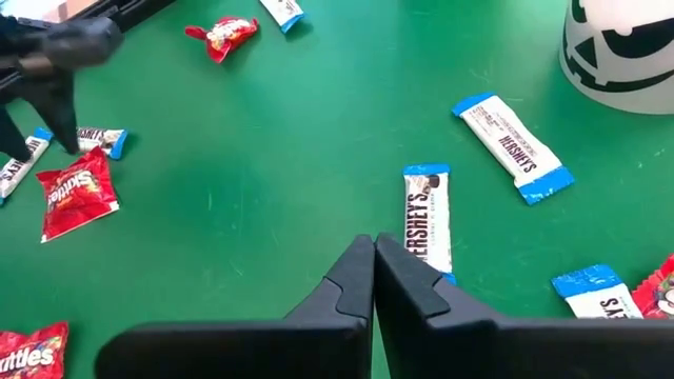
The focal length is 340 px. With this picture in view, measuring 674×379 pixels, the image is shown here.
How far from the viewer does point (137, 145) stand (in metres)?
0.35

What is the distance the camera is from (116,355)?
0.114 feet

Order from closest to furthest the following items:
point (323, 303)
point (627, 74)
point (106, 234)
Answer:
point (323, 303) < point (627, 74) < point (106, 234)

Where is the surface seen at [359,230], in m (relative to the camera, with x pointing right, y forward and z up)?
(0.011, 0.248, -0.030)

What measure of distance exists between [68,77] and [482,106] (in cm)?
30.6

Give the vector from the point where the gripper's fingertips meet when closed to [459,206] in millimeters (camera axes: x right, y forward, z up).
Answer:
(69, 128, 6)

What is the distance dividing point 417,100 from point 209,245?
0.21m

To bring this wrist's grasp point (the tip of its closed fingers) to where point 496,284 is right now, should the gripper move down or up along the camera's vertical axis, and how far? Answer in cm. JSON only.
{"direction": "down", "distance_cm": 4.0}

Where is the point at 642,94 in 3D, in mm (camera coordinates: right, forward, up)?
(193, 220, 61)

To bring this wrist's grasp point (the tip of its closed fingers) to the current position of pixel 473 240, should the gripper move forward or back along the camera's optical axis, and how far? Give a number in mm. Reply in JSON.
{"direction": "forward", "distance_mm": 115}

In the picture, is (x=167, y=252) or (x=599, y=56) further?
(x=167, y=252)

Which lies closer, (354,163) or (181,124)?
(354,163)

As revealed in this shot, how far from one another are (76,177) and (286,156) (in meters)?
0.21

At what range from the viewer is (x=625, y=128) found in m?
0.23

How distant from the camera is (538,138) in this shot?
24.4 centimetres

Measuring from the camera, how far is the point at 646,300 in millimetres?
181

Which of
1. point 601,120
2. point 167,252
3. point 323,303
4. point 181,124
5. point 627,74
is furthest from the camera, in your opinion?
point 181,124

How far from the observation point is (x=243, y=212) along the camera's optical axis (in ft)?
0.92

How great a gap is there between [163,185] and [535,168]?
308mm

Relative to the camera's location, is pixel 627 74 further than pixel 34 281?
No

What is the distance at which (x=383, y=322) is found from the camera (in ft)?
0.28

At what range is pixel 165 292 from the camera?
267 millimetres

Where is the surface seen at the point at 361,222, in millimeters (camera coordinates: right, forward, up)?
(13, 250, -24)

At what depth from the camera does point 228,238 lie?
274 millimetres

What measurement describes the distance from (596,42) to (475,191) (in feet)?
0.39

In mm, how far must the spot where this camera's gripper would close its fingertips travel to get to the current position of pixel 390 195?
147

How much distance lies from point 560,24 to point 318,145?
225 mm
